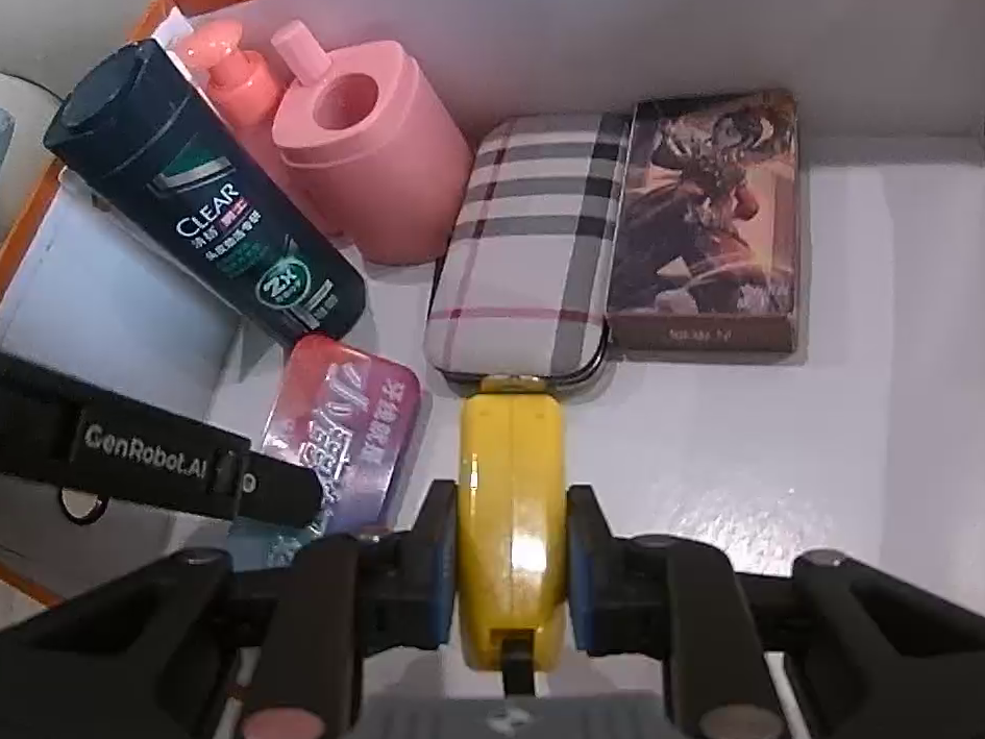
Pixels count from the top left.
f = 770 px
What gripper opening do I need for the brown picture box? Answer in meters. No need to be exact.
0.05 meters wide.

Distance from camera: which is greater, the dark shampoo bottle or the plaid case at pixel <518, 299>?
That would be the plaid case.

